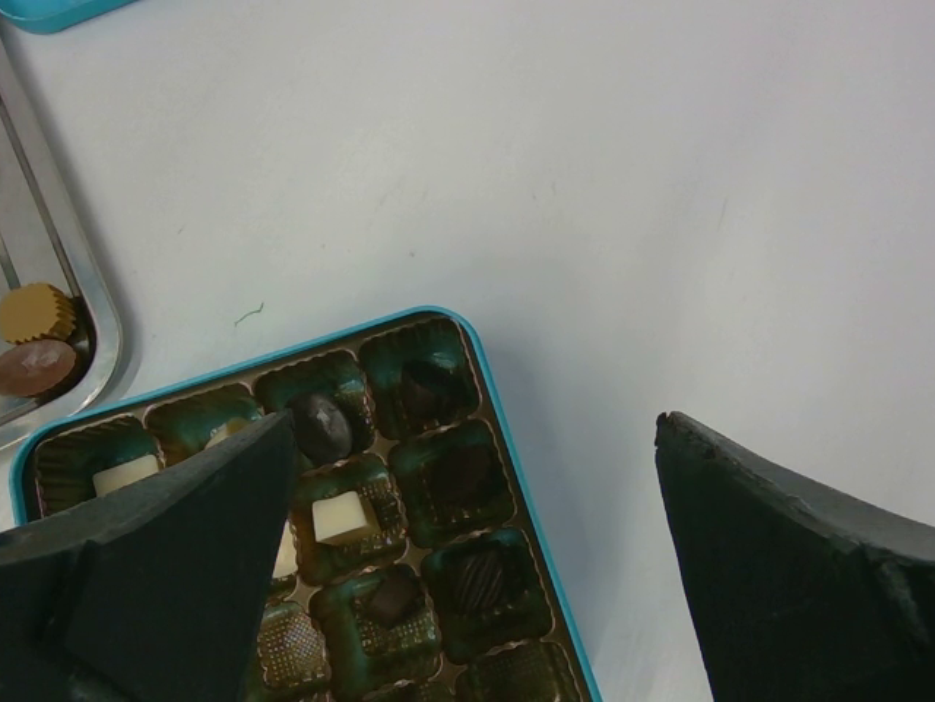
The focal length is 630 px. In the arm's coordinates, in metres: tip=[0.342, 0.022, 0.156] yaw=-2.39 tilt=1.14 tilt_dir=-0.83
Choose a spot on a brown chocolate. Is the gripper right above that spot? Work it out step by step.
Brown chocolate: pixel (29, 372)
Spot straight below the gripper: (469, 463)
Offset right in the image ≈ -0.197 m
Offset up in the image ≈ 0.041 m
Image right, in the arm's axes = (cos(yaw), sin(yaw)) = (cos(-2.39), sin(-2.39)) = (-0.731, -0.683)
Image up, in the arm's axes = (-sin(yaw), cos(yaw)) = (0.683, -0.731)
Move = offset right × image right + offset up × image up = -0.197 × (-0.731, -0.683) + 0.041 × (0.683, -0.731) = (0.172, 0.105) m
Target = tip + move = (0.342, 0.022) + (0.172, 0.105) = (0.514, 0.127) m
Length of the move = √(0.172² + 0.105²) = 0.202 m
Lined up (within 0.02 m)? 0.202 ≥ 0.02, so no
